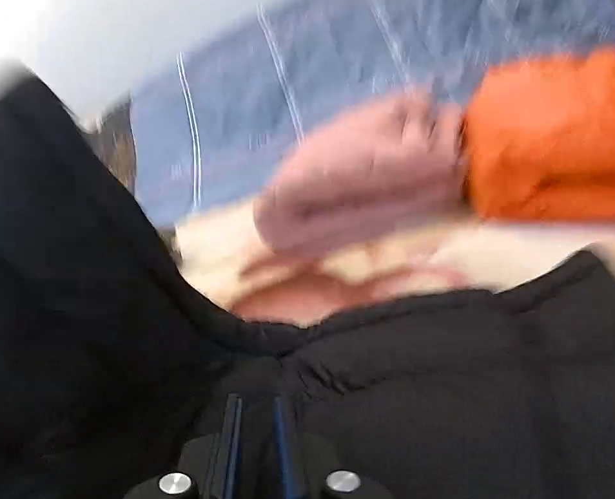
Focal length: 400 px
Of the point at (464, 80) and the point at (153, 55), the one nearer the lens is the point at (464, 80).
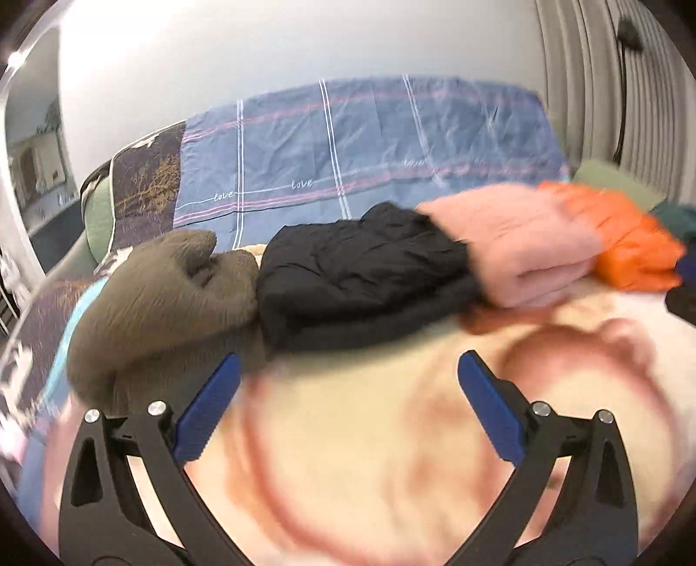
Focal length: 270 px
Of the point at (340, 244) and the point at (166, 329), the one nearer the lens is the point at (166, 329).
